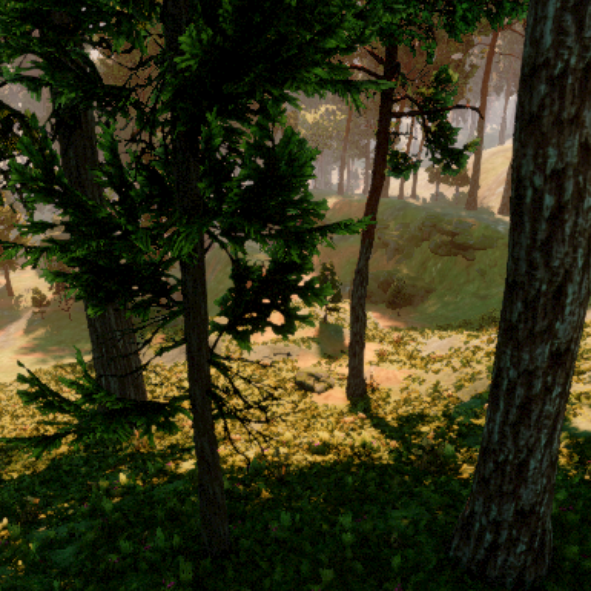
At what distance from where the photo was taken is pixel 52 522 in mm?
11500

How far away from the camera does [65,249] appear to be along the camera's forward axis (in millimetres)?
4985

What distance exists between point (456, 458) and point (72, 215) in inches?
376

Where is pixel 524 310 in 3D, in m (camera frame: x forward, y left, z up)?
(5.42, -2.54, -0.20)

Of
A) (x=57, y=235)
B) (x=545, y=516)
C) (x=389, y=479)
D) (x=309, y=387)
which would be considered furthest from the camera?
(x=57, y=235)

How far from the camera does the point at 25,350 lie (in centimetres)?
4409

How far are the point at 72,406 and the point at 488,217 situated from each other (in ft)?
159

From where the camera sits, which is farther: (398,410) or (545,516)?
(398,410)

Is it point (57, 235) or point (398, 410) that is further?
point (57, 235)

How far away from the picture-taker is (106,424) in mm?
5561

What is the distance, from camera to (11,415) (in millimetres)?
25068

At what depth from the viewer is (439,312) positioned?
41053 mm

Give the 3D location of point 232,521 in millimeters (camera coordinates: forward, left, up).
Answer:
(9010, 1204, -4351)

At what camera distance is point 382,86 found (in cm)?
597

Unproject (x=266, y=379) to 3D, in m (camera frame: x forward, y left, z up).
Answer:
(22.38, 1.33, -4.00)

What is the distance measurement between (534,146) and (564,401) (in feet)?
9.54

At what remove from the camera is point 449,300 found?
4237 centimetres

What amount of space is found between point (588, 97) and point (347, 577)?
6.64 metres

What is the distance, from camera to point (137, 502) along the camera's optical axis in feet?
36.3

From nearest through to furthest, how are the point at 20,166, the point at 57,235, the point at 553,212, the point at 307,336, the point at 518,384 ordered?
the point at 20,166, the point at 553,212, the point at 518,384, the point at 307,336, the point at 57,235

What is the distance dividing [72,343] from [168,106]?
45.5 meters

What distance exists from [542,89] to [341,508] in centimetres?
702

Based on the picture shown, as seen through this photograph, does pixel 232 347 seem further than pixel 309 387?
Yes
